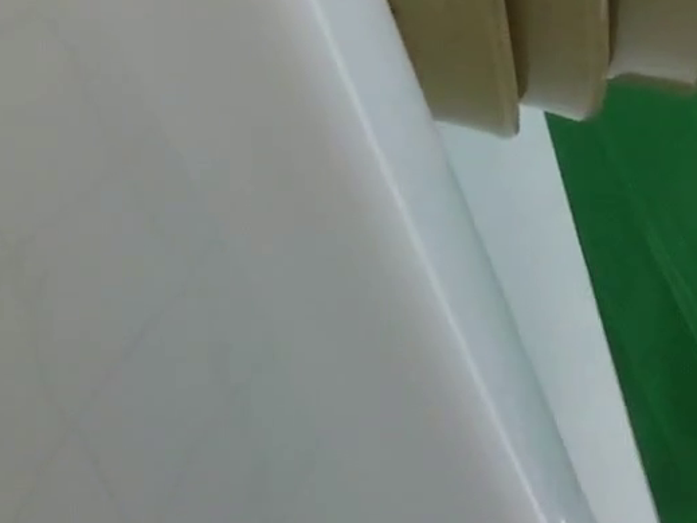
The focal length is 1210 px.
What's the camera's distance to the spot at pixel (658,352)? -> about 31.9 in
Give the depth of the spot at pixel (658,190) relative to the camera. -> about 29.2 in
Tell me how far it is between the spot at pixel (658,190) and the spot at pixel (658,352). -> about 5.0 in
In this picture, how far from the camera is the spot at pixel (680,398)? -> about 32.8 in
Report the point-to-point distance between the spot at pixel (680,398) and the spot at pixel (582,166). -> about 8.0 in
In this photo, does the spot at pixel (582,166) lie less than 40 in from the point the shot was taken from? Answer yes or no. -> yes
